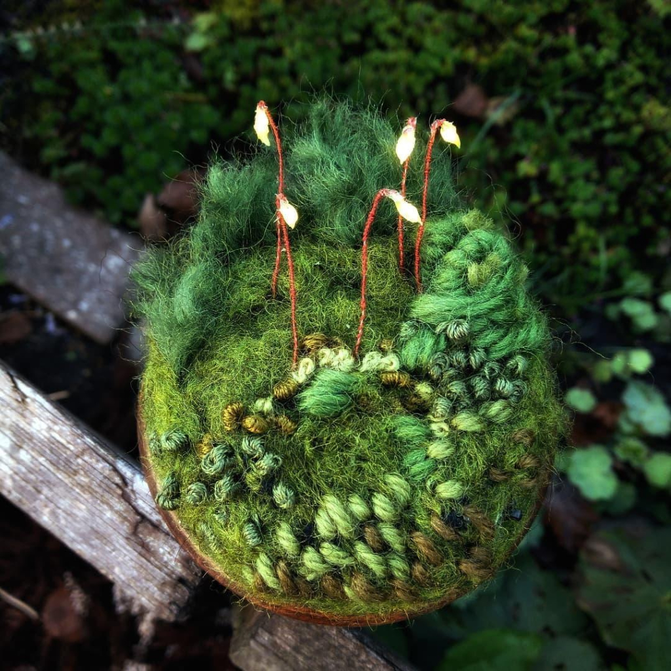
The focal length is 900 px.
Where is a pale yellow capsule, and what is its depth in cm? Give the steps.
Location: (406, 141)
Endpoints: (401, 164), (413, 116)
Apparent size = √((413 − 401)² + (164 − 116)²) = 49 px
Real size ≈ 1.0 cm
Depth = focal length × real size ÷ apparent size = 900 × 1.0 ÷ 49 = 18.4 cm
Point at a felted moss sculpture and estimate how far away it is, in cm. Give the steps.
Location: (344, 375)
Endpoints: (312, 105), (381, 620)
Apparent size = √((381 − 312)² + (620 − 105)²) = 520 px
Real size ≈ 12.2 cm
Depth = focal length × real size ÷ apparent size = 900 × 12.2 ÷ 520 = 21.1 cm
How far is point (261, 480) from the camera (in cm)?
20.5
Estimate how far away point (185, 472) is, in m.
0.211
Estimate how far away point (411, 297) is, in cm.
22.1
